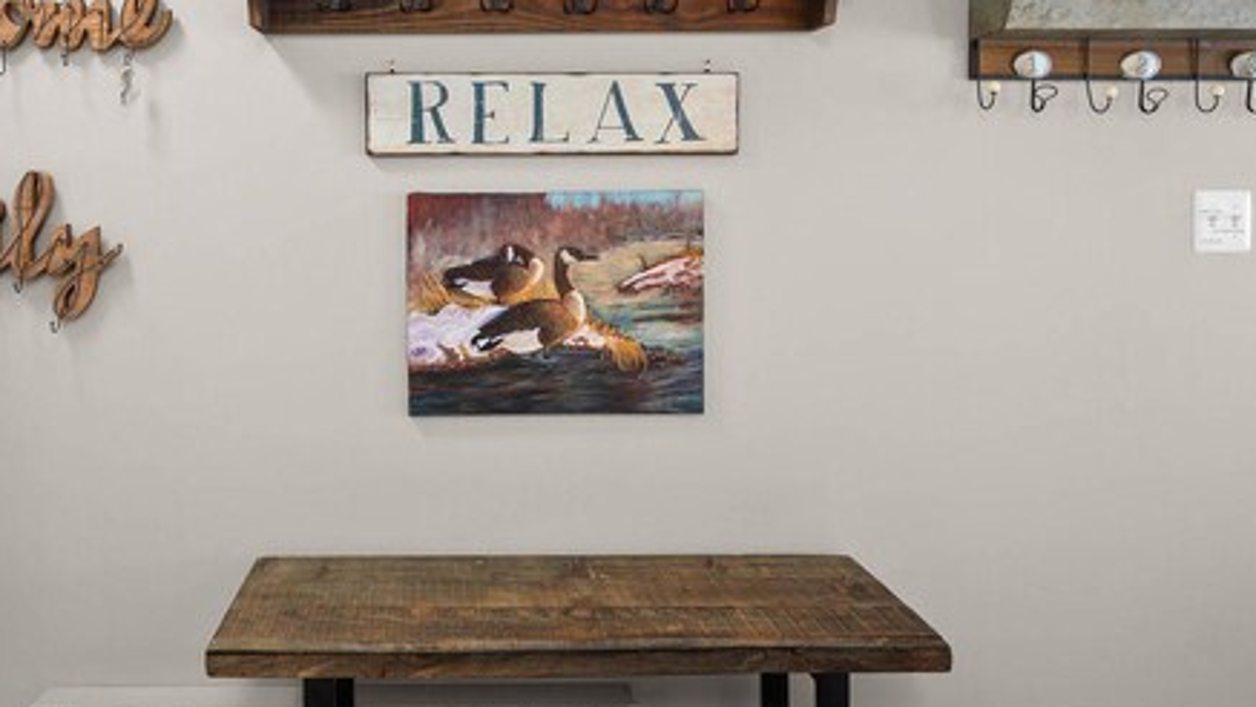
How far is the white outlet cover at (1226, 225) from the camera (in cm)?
251.0
